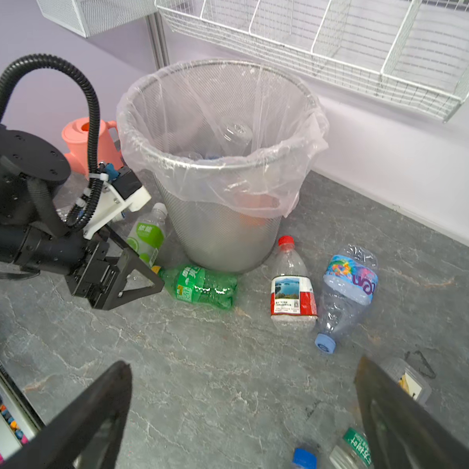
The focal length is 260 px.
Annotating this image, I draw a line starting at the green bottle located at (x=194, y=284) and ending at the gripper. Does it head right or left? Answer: right
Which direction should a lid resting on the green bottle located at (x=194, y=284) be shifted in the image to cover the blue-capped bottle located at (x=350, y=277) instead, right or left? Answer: right
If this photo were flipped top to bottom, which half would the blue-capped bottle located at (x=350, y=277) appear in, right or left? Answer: right
